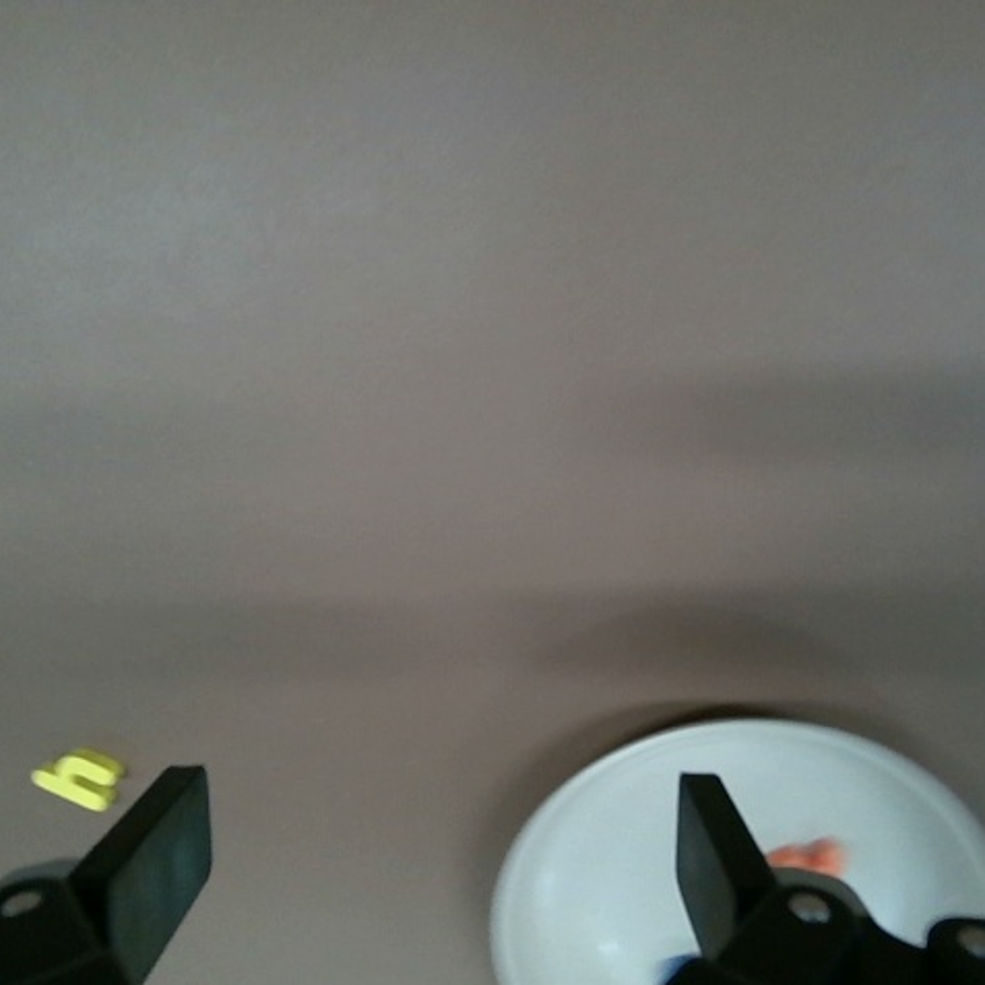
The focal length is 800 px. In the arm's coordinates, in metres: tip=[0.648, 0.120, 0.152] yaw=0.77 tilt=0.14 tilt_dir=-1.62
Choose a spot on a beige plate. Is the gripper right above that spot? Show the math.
Beige plate: pixel (601, 866)
Going straight down, the gripper lands at: (512, 566)
Error right in the image ≈ 0.037 m
Error up in the image ≈ -0.132 m
Image right, in the arm's axes = (cos(yaw), sin(yaw)) = (cos(0.77), sin(0.77)) = (0.718, 0.696)
Image up, in the arm's axes = (-sin(yaw), cos(yaw)) = (-0.696, 0.718)
Move = error right × image right + error up × image up = 0.037 × (0.718, 0.696) + (-0.132) × (-0.696, 0.718) = (0.118, -0.069) m
Goal = tip + move = (0.648, 0.120) + (0.118, -0.069) = (0.766, 0.051) m
Length of the move = √(0.118² + (-0.069)²) = 0.137 m
Lined up (within 0.02 m)? 0.137 ≥ 0.02, so no
